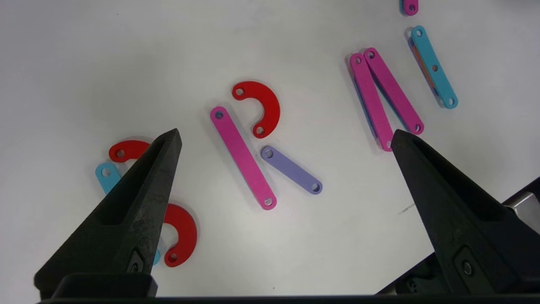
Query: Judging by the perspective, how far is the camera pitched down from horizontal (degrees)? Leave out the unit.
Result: 79
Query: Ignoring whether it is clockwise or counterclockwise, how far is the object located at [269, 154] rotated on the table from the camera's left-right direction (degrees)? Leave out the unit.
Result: 36
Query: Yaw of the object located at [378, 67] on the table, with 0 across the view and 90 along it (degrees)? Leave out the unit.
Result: 52
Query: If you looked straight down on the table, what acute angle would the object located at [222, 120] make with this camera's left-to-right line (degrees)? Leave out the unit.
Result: 61
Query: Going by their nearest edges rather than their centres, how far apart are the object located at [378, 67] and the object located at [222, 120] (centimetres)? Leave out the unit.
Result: 18.2
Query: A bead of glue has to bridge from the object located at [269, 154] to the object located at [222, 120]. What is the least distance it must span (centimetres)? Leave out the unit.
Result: 1.2
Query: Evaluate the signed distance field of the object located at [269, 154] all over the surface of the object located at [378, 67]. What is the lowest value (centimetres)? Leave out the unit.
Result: 13.3
